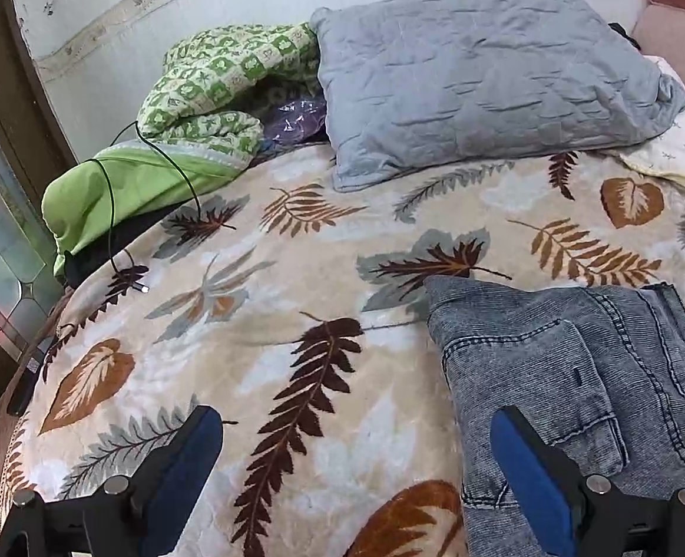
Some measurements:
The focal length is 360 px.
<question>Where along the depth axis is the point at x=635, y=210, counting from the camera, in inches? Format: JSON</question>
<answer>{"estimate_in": 14.4}</answer>
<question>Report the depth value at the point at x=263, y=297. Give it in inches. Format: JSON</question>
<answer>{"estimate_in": 14.8}</answer>
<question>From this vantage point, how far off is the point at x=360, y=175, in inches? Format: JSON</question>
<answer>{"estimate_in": 21.3}</answer>
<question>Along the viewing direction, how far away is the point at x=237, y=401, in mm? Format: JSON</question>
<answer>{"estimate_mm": 280}</answer>
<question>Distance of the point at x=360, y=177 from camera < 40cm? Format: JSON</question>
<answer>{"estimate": false}</answer>
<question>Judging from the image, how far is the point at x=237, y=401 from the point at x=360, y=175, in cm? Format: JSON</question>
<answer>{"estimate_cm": 38.4}</answer>
